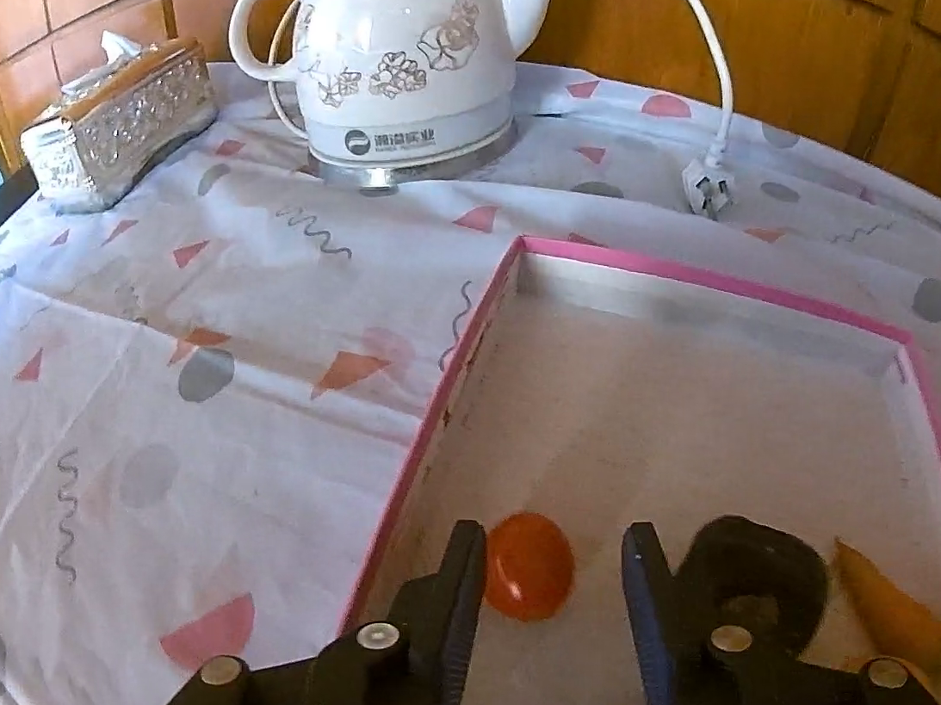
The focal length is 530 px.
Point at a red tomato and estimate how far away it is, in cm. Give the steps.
Location: (529, 583)
Edge pixels: (527, 621), (532, 512)
Apparent size = sqrt((532 - 527)**2 + (621 - 512)**2) = 109 px
Real size ~ 2.9 cm
Distance = focal length * real size / apparent size = 530 * 2.9 / 109 = 14.1 cm
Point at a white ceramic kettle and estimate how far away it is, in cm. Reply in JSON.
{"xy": [409, 39], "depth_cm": 23.3}
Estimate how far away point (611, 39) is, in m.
0.351
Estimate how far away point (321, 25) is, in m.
0.228
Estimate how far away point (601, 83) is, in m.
0.351
